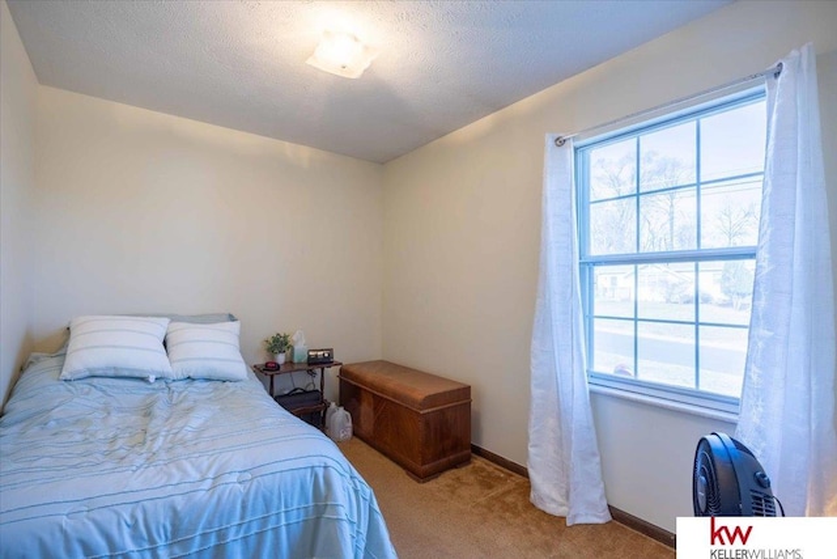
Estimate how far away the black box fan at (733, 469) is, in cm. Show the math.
Opposite edges: (692, 506), (783, 507)
True span ≈ 24.7 cm
Span in the image = √((783 − 692)² + (507 − 506)²) = 91 px
Focal length ≈ 390 px
Distance = focal length × true span ÷ span in the image = 390 × 24.7 ÷ 91 = 105.9 cm
